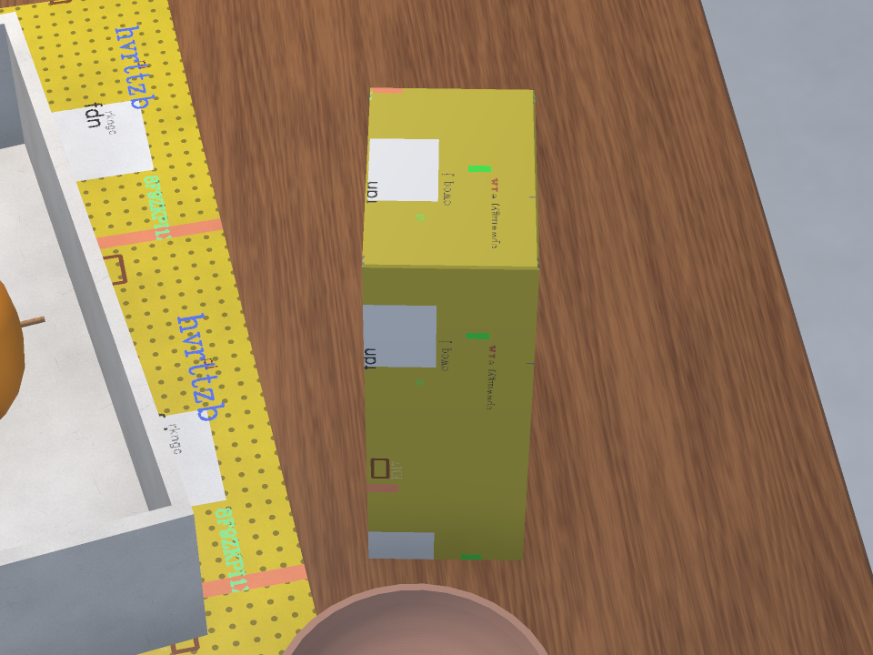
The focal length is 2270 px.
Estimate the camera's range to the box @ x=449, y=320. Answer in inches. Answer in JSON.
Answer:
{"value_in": 31.4}
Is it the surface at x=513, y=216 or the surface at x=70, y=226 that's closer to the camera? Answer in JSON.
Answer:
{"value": "surface at x=513, y=216"}
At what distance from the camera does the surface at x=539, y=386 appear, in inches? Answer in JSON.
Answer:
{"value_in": 37.9}
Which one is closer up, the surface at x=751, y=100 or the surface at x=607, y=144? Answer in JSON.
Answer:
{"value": "surface at x=607, y=144"}
